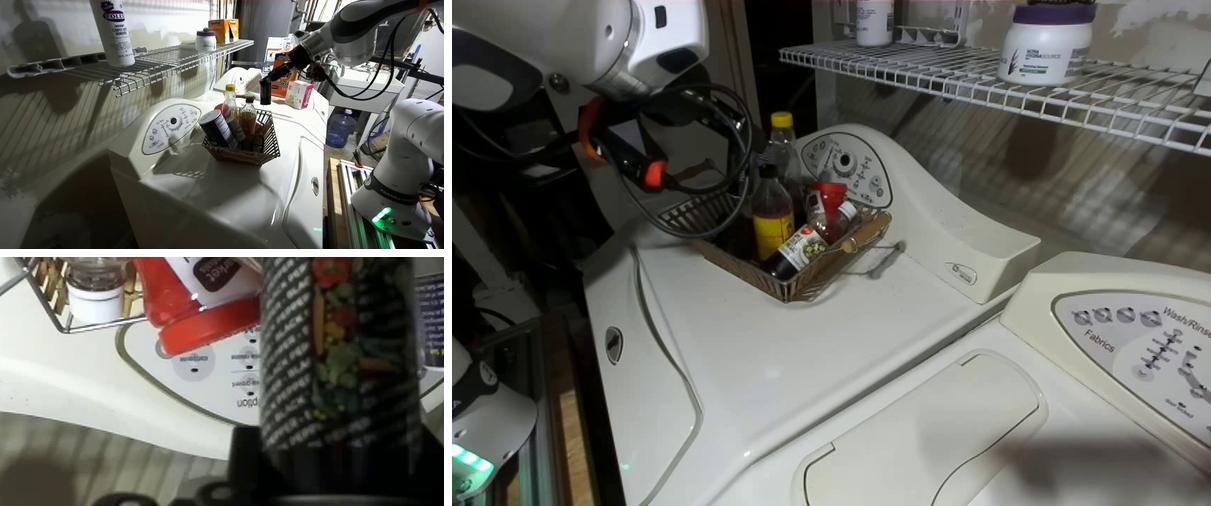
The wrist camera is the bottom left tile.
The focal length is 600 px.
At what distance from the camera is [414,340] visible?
0.487ft

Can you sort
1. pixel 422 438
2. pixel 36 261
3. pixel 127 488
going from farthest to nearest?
pixel 127 488 > pixel 36 261 > pixel 422 438

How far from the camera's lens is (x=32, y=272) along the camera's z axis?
334 mm

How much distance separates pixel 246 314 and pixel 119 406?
194 millimetres

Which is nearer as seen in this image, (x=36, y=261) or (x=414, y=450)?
(x=414, y=450)

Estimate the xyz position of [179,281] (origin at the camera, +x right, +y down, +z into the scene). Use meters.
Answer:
(-0.022, -0.054, 0.320)

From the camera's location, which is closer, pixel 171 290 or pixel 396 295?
pixel 396 295

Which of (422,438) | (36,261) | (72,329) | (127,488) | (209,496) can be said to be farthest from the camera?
(127,488)

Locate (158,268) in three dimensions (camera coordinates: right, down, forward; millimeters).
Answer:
(-34, -61, 324)

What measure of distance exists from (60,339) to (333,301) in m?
0.348

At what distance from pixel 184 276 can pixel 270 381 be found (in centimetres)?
18.3

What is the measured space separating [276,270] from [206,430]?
1.194ft

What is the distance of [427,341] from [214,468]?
0.484m

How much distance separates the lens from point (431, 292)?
0.334m

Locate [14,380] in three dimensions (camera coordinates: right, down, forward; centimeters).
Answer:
(-16.0, -0.1, 46.2)

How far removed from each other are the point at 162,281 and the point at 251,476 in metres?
0.208

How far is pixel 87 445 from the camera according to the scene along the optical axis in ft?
2.523

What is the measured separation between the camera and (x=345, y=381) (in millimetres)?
137

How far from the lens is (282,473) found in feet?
0.453

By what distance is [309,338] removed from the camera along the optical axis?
0.464 feet

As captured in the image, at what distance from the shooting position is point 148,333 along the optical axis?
0.477 meters

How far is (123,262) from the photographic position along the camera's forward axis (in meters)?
0.301
